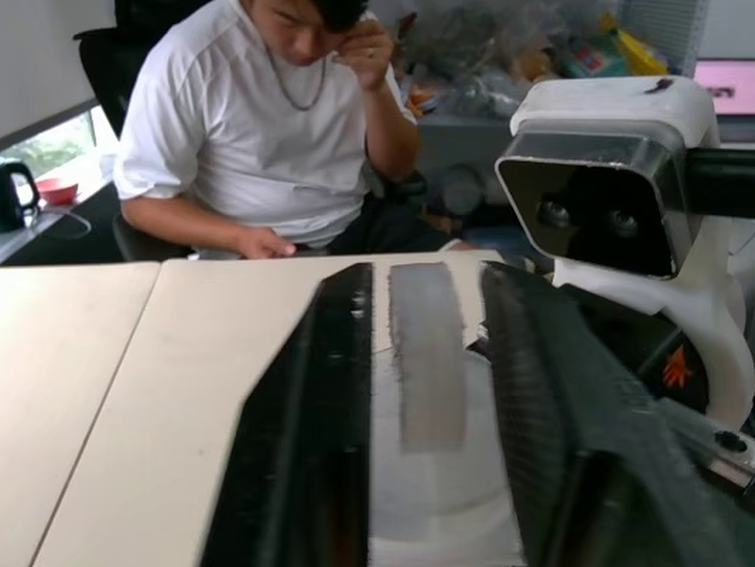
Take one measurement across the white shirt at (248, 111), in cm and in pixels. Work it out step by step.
Real span ≈ 39.2 cm
Edges: (136, 84), (363, 139)
Span in the image = √((363 - 136)² + (139 - 84)²) = 234 px
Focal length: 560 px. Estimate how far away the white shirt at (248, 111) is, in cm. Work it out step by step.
Distance = focal length × real span / span in the image = 560 × 39.2 / 234 = 93.8 cm
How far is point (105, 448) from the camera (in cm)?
37.8
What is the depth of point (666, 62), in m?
1.50
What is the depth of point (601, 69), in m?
1.54
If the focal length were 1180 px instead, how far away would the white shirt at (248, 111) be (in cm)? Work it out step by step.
Distance = focal length × real span / span in the image = 1180 × 39.2 / 234 = 197.7 cm
